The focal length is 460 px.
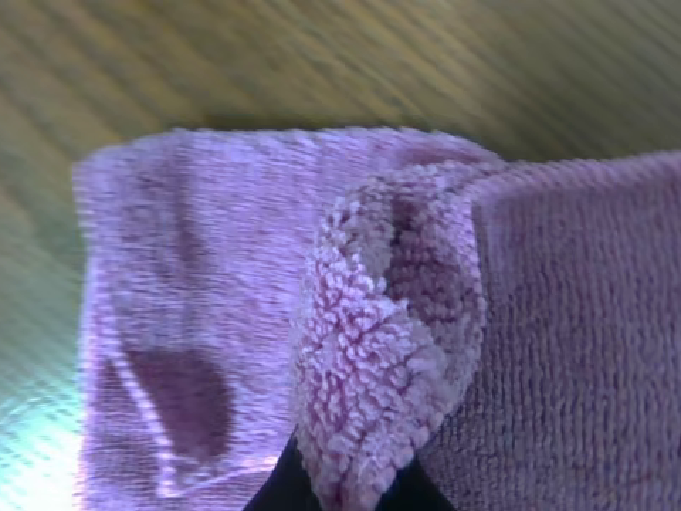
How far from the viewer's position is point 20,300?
0.12m

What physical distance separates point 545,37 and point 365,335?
11.6cm

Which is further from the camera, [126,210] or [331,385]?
[126,210]

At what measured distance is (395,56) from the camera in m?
0.14

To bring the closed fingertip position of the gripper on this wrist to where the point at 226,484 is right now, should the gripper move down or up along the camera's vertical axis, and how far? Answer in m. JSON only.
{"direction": "down", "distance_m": 0.028}

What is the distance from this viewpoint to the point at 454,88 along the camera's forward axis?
0.454 feet

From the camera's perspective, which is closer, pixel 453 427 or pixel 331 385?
pixel 331 385

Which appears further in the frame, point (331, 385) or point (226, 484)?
point (226, 484)

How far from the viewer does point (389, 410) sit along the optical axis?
0.255ft

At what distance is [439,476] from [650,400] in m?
0.07

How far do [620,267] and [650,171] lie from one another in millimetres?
31

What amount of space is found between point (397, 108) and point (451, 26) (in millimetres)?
31

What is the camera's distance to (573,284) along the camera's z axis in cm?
13.2

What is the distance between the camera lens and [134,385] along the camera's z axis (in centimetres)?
12.4

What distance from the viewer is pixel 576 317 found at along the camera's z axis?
5.20 inches

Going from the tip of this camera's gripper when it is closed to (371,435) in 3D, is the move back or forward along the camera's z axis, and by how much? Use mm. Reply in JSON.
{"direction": "back", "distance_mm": 24}

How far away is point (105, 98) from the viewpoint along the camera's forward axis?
0.13 metres

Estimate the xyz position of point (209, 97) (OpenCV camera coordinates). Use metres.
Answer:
(-0.037, -0.045, 0.131)

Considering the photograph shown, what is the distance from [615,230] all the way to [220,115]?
119mm

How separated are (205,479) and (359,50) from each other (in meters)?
0.13

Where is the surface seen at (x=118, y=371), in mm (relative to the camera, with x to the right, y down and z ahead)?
(-60, 31, 124)

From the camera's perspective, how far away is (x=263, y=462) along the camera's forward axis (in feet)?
0.42

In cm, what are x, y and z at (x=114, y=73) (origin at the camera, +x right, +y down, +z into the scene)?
(-6.4, -5.1, 12.8)

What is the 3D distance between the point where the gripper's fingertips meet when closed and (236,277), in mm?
52

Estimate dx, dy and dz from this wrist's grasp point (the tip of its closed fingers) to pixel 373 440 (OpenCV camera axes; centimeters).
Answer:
(0.5, -0.6, -2.5)
